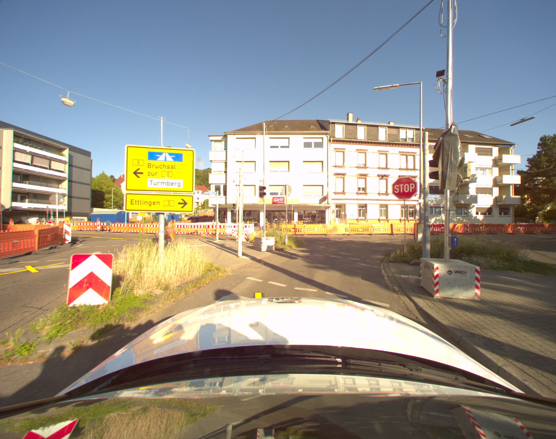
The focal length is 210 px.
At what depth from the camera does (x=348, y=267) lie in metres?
6.54

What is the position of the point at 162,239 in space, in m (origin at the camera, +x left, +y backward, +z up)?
(5.24, -9.08, -0.92)

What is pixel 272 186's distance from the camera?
1027 inches

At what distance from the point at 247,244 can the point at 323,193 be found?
53.8 feet

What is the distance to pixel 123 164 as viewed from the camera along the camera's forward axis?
210 inches

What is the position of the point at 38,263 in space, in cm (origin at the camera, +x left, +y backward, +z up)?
(858, -733, -157)

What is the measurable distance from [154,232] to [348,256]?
21445 millimetres

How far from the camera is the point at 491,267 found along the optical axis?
630cm

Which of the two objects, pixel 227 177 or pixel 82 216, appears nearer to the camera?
pixel 227 177

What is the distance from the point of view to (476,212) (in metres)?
28.4

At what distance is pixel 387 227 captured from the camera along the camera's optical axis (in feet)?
66.3

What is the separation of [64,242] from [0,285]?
9.31 m

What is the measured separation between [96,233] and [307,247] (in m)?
24.0

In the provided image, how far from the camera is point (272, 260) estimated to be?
24.9 feet

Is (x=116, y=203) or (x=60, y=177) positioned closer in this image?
(x=60, y=177)

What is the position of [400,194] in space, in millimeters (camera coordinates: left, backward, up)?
(-4713, -8265, 911)

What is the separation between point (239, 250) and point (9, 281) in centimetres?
658

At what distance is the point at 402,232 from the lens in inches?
805

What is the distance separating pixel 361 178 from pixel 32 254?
2782 centimetres

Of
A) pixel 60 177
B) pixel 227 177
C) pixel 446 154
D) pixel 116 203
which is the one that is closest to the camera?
pixel 446 154

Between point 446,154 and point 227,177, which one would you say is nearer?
point 446,154

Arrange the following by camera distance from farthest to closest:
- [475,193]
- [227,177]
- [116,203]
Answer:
[116,203]
[475,193]
[227,177]

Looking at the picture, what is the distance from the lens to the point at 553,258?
867 cm
